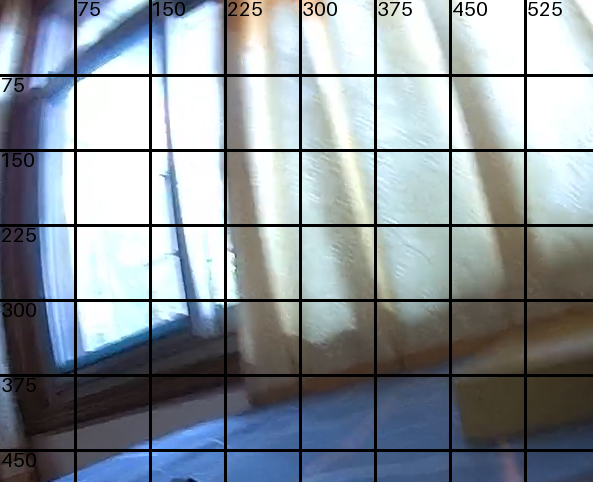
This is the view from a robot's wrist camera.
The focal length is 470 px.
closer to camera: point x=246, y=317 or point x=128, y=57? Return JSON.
{"value": "point x=246, y=317"}
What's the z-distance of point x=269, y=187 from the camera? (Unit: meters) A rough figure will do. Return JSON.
{"value_m": 0.79}
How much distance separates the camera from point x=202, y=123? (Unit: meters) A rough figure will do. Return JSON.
{"value_m": 1.06}
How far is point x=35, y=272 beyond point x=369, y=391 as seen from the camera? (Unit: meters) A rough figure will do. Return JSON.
{"value_m": 0.66}
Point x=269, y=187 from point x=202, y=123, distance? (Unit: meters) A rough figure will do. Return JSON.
{"value_m": 0.37}
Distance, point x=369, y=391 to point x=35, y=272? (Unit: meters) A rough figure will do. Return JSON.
{"value_m": 1.10}
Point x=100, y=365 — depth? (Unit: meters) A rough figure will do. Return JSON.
{"value_m": 1.06}
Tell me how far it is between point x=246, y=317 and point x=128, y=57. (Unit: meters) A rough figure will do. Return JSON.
{"value_m": 0.95}
